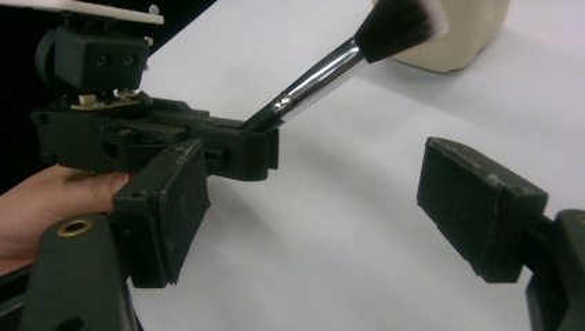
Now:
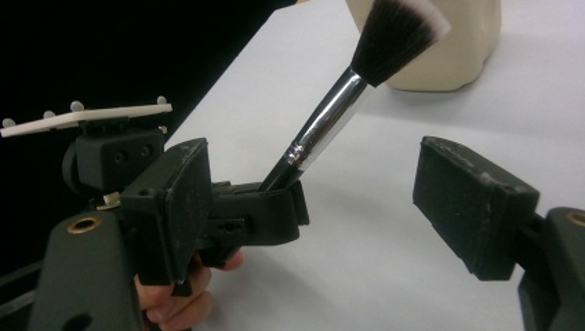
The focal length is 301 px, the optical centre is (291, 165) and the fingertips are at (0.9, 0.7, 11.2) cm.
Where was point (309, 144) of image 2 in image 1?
[298, 99]
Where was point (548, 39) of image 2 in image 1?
[541, 43]
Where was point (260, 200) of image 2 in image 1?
[239, 138]
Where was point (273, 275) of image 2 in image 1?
[231, 205]
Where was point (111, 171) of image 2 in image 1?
[91, 73]
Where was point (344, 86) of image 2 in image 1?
[342, 54]
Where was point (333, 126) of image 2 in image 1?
[323, 87]
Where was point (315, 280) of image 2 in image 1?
[272, 219]
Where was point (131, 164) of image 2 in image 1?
[113, 71]
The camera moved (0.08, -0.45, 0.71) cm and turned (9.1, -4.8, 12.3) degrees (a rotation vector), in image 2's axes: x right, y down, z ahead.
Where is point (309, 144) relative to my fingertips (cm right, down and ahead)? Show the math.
Same point in image 1: (298, 99)
Lens distortion: small
Corrected for the turn = (298, 99) rotated by (-9.1, 4.8, -12.3) degrees = (314, 145)
Parallax in x = 314 - 309 = 5 px, too small to triangulate
Depth ~ 12.4 cm
Right of the camera = (x - centre x) * depth / focal length = (309 - 291) * 12.4 / 301 = 0.7 cm
Down from the camera = (y - centre y) * depth / focal length = (144 - 165) * 12.4 / 301 = -0.9 cm
From the fingertips = (right, down, depth) - fingertips = (0.7, -0.9, 12.4) - (0.9, 0.7, 11.2) = (-0.2, -1.6, 1.2) cm
Between the fingers? no
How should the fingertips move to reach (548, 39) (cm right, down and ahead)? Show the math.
Same point in image 1: (541, 43)
Lens distortion: small
Corrected for the turn = (541, 43) rotated by (-9.1, 4.8, -12.3) degrees = (540, 37)
Parallax in x = 540 - 548 = -8 px, too small to triangulate
Depth ~ 22.1 cm
Right of the camera = (x - centre x) * depth / focal length = (548 - 291) * 22.1 / 301 = 18.9 cm
Down from the camera = (y - centre y) * depth / focal length = (39 - 165) * 22.1 / 301 = -9.3 cm
From the fingertips = (right, down, depth) - fingertips = (18.9, -9.3, 22.1) - (0.9, 0.7, 11.2) = (18.0, -10.0, 10.9) cm
Between the fingers? no
